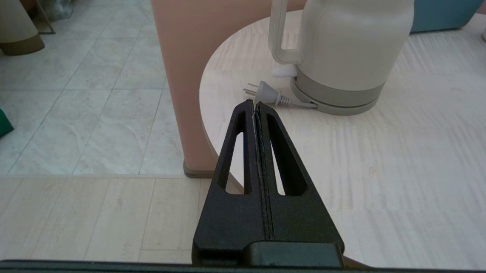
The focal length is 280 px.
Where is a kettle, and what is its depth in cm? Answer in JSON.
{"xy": [348, 39], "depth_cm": 34.3}
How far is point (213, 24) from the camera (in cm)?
72.6
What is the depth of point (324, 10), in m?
0.343
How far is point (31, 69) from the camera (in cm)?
178.8
